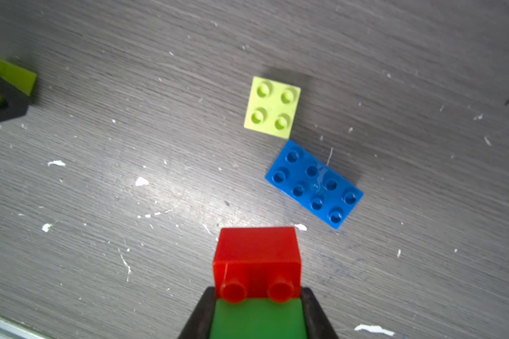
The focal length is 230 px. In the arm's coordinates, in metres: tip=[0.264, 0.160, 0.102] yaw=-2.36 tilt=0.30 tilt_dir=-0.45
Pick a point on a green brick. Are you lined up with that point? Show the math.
Green brick: pixel (256, 329)
Spot straight below the gripper: (278, 213)
Gap right in the image ≈ -0.001 m
Gap up in the image ≈ 0.008 m (measured parallel to the ground, though from here the point appears below the landing spot)
Image right, in the arm's axes = (cos(yaw), sin(yaw)) = (cos(-2.36), sin(-2.36)) = (-0.710, -0.704)
Image up, in the arm's axes = (-sin(yaw), cos(yaw)) = (0.704, -0.710)
Move = gap right * image right + gap up * image up = -0.001 * (-0.710, -0.704) + 0.008 * (0.704, -0.710) = (0.006, -0.005) m
New position = tip + move = (0.264, 0.160) + (0.006, -0.005) = (0.270, 0.155) m
Length of the move = sqrt(0.006^2 + (-0.005)^2) = 0.008 m
Lined up (within 0.02 m)? 0.008 < 0.02, so yes
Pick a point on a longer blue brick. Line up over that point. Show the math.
Longer blue brick: pixel (314, 184)
Spot straight below the gripper: (278, 213)
Gap right in the image ≈ 0.026 m
Gap up in the image ≈ 0.029 m
Image right, in the arm's axes = (cos(yaw), sin(yaw)) = (cos(-2.36), sin(-2.36)) = (-0.710, -0.704)
Image up, in the arm's axes = (-sin(yaw), cos(yaw)) = (0.704, -0.710)
Move = gap right * image right + gap up * image up = 0.026 * (-0.710, -0.704) + 0.029 * (0.704, -0.710) = (0.002, -0.039) m
New position = tip + move = (0.264, 0.160) + (0.002, -0.039) = (0.266, 0.121) m
Length of the move = sqrt(0.002^2 + (-0.039)^2) = 0.039 m
Lined up already (within 0.02 m)? 0.039 >= 0.02, so no
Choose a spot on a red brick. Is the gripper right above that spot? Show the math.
Red brick: pixel (256, 256)
Spot straight below the gripper: (278, 213)
Gap right in the image ≈ -0.003 m
Gap up in the image ≈ 0.025 m (measured parallel to the ground, though from here the point appears below the landing spot)
Image right, in the arm's axes = (cos(yaw), sin(yaw)) = (cos(-2.36), sin(-2.36)) = (-0.710, -0.704)
Image up, in the arm's axes = (-sin(yaw), cos(yaw)) = (0.704, -0.710)
Move = gap right * image right + gap up * image up = -0.003 * (-0.710, -0.704) + 0.025 * (0.704, -0.710) = (0.020, -0.016) m
New position = tip + move = (0.264, 0.160) + (0.020, -0.016) = (0.284, 0.144) m
Length of the move = sqrt(0.020^2 + (-0.016)^2) = 0.026 m
Lined up (within 0.02 m)? 0.026 >= 0.02, so no
